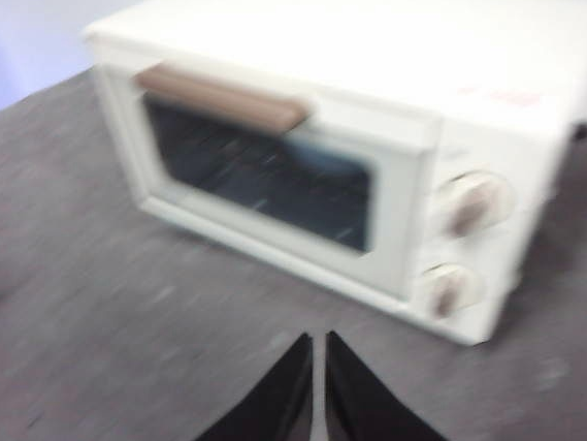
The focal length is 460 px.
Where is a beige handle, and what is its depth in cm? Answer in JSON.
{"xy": [272, 115], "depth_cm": 28.2}
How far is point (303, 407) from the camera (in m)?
0.10
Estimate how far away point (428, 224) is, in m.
0.30
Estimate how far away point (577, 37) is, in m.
0.31
